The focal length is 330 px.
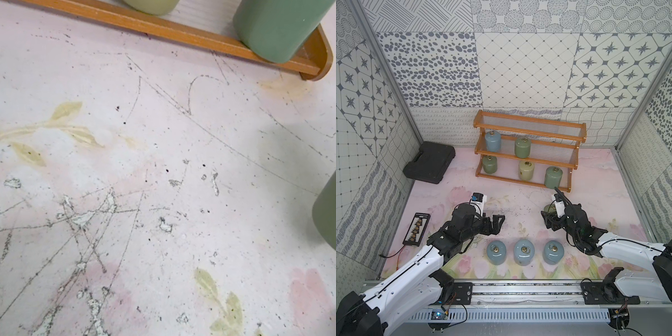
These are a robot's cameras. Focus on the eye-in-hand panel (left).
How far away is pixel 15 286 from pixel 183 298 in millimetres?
113

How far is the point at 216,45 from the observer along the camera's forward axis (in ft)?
1.128

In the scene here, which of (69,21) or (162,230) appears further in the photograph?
(69,21)

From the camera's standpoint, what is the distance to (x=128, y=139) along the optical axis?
275 millimetres

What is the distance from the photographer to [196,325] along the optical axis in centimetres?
23.3

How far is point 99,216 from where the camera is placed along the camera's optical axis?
0.236m

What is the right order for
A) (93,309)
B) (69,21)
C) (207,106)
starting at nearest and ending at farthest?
1. (93,309)
2. (69,21)
3. (207,106)

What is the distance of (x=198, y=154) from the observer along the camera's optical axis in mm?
302

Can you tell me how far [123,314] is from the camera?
8.42 inches

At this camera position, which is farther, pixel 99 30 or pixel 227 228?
pixel 99 30

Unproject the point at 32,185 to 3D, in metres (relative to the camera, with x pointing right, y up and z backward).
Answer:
(-0.091, -0.012, -0.224)

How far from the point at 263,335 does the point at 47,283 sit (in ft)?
0.550

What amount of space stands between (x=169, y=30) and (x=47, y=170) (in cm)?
17.0

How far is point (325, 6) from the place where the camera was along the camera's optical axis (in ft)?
1.065

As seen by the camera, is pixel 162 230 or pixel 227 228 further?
pixel 227 228

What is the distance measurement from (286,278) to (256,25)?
23.2 centimetres

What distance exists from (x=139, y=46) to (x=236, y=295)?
22.8cm

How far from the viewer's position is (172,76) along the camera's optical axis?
1.082 feet

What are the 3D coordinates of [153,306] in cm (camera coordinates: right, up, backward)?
(-1.1, -9.0, -22.5)

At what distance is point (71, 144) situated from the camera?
0.820ft

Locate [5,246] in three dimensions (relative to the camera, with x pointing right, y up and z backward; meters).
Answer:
(-0.099, -0.045, -0.200)

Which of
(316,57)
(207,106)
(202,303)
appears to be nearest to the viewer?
(202,303)

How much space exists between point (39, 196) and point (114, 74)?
12.7 cm
